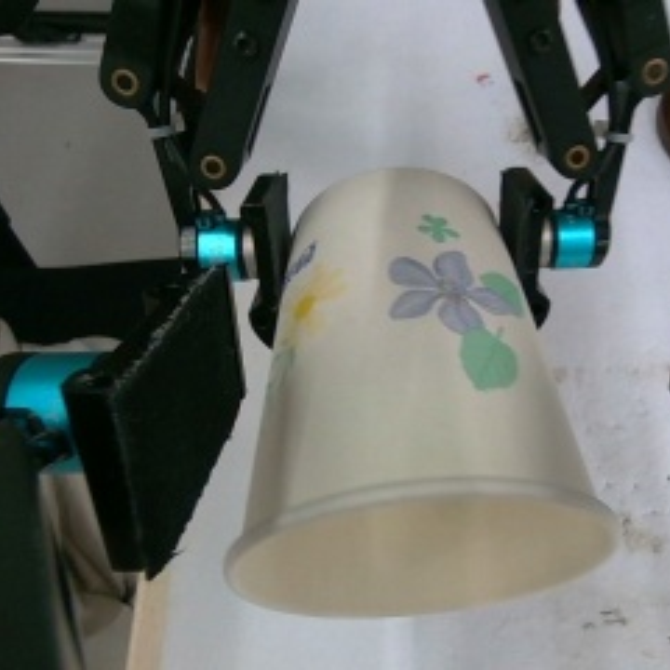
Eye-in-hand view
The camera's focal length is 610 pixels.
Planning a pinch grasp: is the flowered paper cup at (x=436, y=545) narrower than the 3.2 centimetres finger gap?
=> no
